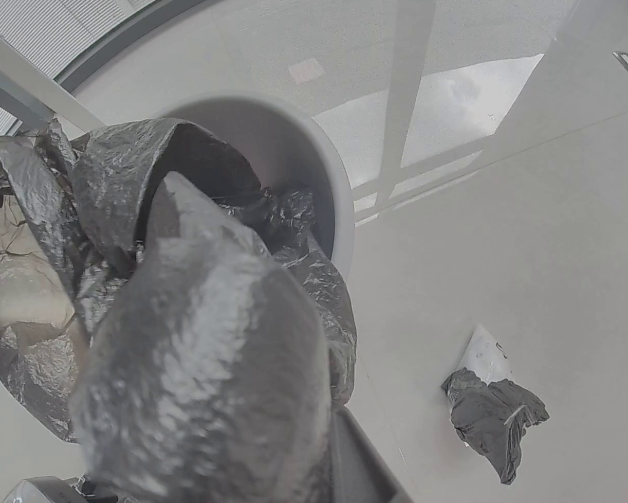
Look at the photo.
How much more distant from the viewpoint is point (293, 53) than point (445, 318)?
Answer: 0.169 meters
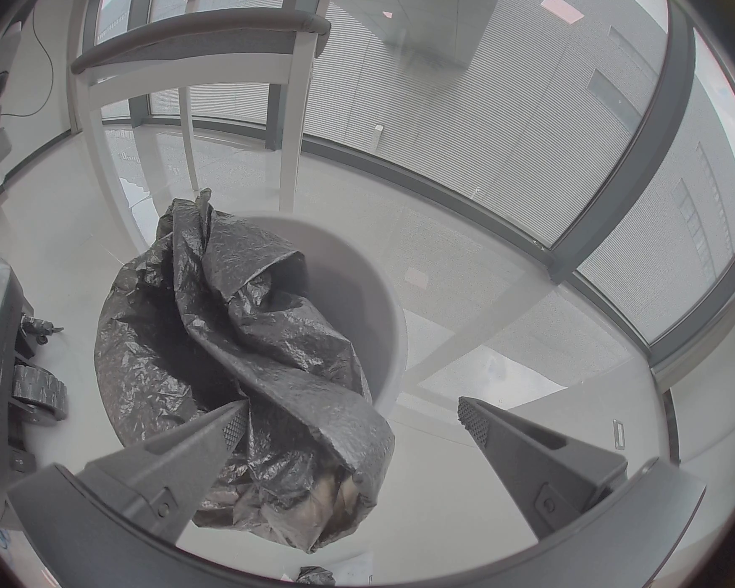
How much more distant from the viewpoint is point (539, 300) than point (169, 391)?
Answer: 0.633 meters
